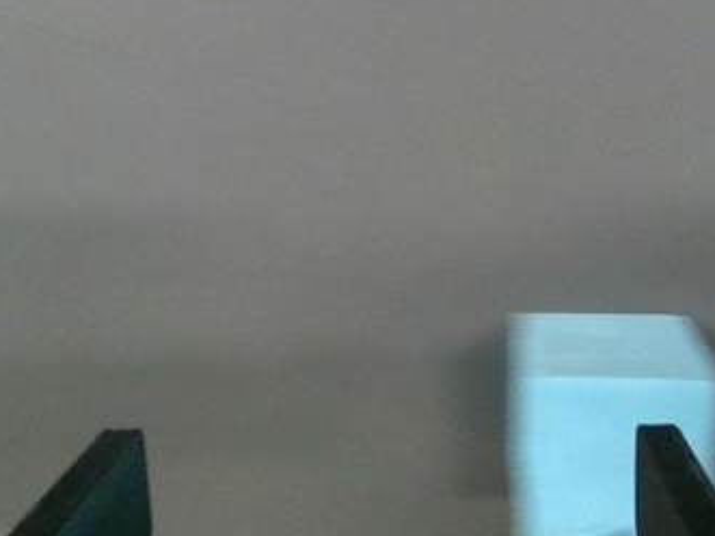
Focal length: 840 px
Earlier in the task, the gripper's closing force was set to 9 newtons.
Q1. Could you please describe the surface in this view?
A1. It is a grey surface with soft, faint shading across it.

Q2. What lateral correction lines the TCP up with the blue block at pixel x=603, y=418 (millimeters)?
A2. 59 right

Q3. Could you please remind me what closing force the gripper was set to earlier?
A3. The gripper's closing force was set to 9 newtons.

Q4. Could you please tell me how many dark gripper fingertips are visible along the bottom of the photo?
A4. Two fingertips

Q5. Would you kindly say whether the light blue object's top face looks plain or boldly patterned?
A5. Plain, with no bold pattern

